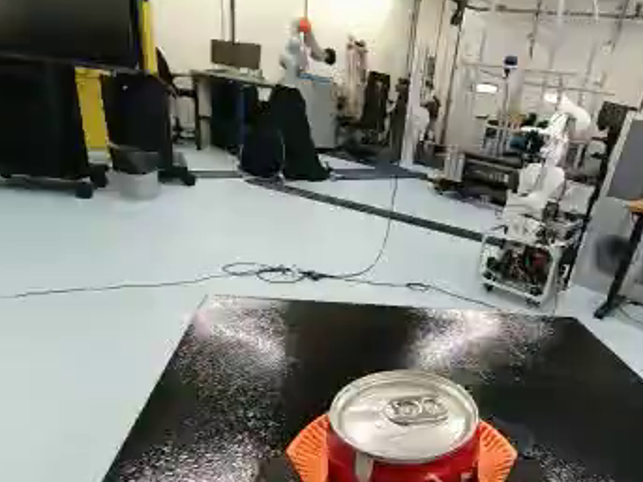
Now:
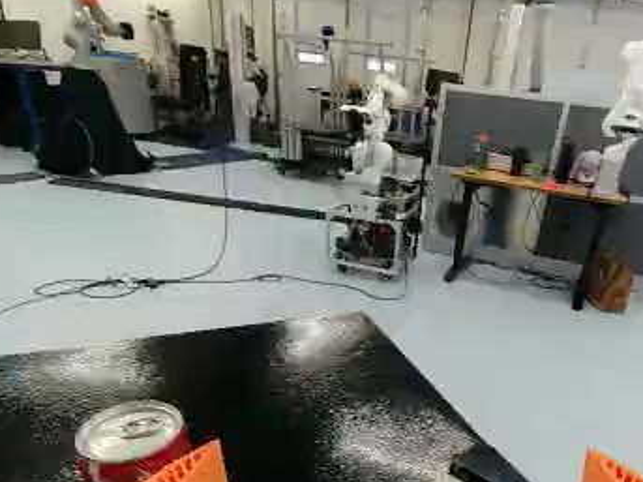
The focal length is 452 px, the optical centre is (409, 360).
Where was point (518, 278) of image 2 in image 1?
out of view
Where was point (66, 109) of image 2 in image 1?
[269, 121]
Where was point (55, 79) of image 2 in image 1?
[265, 95]
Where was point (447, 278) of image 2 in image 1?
[598, 315]
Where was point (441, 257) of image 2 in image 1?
[593, 293]
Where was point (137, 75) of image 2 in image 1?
[329, 97]
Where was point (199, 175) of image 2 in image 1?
[368, 187]
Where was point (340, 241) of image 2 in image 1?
[491, 261]
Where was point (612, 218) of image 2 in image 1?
out of view
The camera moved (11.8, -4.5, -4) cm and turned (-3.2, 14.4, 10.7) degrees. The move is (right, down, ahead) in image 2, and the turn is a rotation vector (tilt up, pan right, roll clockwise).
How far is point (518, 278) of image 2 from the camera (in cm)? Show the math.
Same point in image 1: out of view, so can't triangulate
Estimated depth ≈ 349.1 cm
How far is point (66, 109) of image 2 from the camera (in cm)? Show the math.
Same point in image 1: (269, 121)
Lens distortion: too large to triangulate
Estimated depth ≈ 438.1 cm
